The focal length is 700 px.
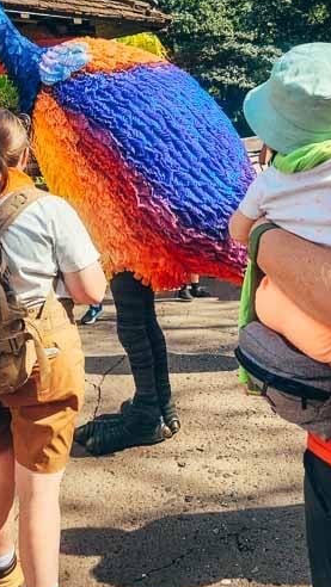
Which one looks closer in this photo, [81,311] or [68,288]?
[68,288]

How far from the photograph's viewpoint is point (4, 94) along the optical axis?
16.2 m

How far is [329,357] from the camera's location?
1129mm

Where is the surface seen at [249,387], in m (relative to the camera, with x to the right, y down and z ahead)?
(0.16, 0.18, 1.41)

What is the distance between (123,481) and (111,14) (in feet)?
20.6

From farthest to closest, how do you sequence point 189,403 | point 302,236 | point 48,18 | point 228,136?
point 48,18 → point 189,403 → point 228,136 → point 302,236

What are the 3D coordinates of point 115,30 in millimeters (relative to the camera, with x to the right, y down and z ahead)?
(-628, -3297, 8548)

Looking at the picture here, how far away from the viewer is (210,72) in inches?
684

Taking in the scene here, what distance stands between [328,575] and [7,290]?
38.7 inches

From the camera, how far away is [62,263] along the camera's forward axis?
1.97m

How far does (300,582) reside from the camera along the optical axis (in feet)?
7.95

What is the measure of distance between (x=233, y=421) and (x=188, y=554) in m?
1.11

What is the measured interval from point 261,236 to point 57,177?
179 centimetres

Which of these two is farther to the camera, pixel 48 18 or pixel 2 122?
pixel 48 18

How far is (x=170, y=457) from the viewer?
10.7 feet

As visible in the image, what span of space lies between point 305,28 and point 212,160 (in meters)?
17.8

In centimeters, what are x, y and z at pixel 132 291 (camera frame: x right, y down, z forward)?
(-15, -1, 317)

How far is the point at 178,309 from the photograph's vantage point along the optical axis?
6.00 m

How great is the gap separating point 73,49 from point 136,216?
2.40 ft

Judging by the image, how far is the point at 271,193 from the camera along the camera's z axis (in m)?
1.16

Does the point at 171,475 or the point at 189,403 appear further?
the point at 189,403

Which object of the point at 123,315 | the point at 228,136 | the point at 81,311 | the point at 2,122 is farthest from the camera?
the point at 81,311

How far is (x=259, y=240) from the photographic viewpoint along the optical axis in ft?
3.87
